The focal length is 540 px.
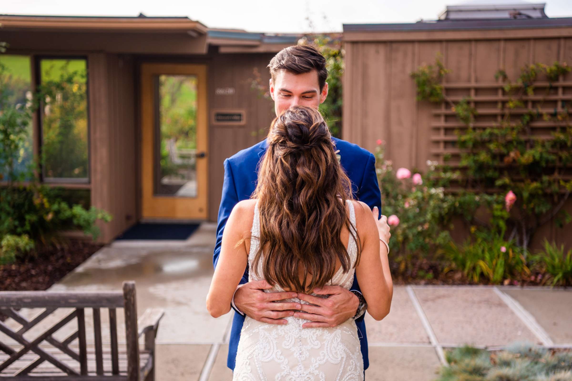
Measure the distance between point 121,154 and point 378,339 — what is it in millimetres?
5214

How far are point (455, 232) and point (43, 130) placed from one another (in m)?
5.44

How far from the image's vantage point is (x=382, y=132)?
619 cm

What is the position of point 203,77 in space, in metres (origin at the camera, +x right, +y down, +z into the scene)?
(-1.32, -1.83, 8.62)

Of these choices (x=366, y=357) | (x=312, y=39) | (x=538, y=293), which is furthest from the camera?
(x=312, y=39)

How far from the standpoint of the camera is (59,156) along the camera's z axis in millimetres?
7262

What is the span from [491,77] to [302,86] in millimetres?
4702

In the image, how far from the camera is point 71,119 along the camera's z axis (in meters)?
7.20

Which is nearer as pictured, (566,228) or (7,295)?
(7,295)

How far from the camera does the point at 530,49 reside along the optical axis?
589cm

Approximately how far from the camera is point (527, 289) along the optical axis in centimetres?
513

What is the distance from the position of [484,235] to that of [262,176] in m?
4.83

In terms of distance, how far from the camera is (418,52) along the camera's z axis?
6.06 m

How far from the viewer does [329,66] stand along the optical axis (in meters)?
6.77

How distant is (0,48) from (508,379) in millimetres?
5758

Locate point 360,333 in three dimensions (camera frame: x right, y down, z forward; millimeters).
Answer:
(264, 508, 1909)

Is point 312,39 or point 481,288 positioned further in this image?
point 312,39

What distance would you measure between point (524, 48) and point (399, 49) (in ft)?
4.47

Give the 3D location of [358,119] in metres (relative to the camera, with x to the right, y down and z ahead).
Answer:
(0.84, -0.82, 6.20)

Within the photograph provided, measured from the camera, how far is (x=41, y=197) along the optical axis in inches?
261

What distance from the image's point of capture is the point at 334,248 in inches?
60.7

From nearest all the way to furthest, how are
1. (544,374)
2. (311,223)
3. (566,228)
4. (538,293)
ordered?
1. (311,223)
2. (544,374)
3. (538,293)
4. (566,228)

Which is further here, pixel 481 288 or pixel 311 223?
pixel 481 288
